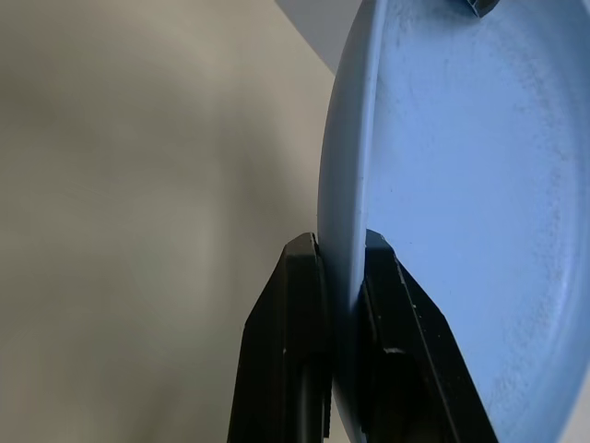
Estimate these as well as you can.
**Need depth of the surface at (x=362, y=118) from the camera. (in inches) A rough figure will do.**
3 inches

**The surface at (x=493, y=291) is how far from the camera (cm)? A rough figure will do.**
15 centimeters

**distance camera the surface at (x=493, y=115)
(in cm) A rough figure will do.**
15 centimeters

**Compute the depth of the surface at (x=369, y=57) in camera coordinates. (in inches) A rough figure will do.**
3 inches

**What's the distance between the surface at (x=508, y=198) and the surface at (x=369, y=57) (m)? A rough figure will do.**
0.12 meters

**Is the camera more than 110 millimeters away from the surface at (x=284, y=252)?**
no

